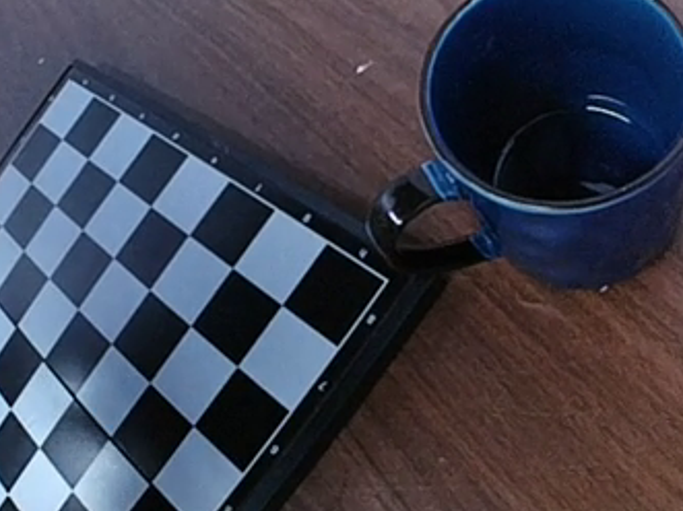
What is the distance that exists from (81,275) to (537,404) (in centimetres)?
22.6

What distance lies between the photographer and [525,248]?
0.23 metres

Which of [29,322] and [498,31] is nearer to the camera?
[498,31]

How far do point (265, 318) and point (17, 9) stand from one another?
1.241 feet

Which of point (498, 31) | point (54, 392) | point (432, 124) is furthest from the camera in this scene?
point (54, 392)

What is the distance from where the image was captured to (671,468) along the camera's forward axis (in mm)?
225

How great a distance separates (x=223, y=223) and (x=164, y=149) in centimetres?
6.3

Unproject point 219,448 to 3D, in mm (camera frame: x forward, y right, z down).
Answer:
(275, -49, 79)

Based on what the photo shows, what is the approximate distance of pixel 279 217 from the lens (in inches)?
11.97

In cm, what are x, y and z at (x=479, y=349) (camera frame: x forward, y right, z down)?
(26.8, 5.4, 3.6)

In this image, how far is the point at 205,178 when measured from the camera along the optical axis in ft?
1.08

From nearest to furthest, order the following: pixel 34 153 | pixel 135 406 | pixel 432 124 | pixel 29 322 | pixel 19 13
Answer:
pixel 432 124 → pixel 135 406 → pixel 29 322 → pixel 34 153 → pixel 19 13

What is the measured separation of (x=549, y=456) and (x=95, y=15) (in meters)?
0.40

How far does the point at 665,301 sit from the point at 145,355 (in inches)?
8.68

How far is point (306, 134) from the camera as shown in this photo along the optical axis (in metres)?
0.34

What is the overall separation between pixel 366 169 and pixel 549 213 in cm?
13.9

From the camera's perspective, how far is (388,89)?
1.075 ft

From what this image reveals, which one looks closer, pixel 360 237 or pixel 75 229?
pixel 360 237

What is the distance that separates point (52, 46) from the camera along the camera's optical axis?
1.484 feet

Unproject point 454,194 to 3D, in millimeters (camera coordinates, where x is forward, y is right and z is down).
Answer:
(209, 34, -18)

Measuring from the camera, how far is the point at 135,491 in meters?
0.28

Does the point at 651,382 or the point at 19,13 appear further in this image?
the point at 19,13

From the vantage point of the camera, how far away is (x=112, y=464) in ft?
0.95
